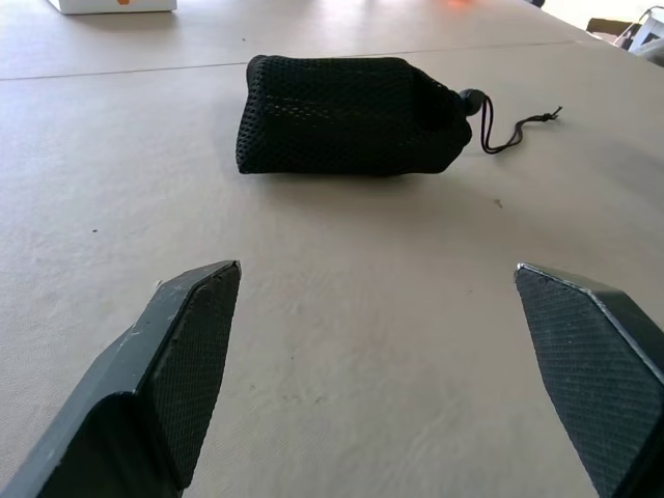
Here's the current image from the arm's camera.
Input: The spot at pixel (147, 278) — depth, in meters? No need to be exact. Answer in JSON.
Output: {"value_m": 0.16}
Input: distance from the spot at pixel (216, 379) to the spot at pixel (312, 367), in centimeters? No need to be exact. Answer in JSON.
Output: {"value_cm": 7}
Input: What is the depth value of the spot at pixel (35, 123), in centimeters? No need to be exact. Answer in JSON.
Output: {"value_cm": 21}
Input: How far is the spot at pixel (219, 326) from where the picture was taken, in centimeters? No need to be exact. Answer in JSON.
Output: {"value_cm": 9}
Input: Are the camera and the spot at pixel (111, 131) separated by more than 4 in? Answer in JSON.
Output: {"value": true}
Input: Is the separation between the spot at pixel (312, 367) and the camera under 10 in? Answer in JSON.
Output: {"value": true}
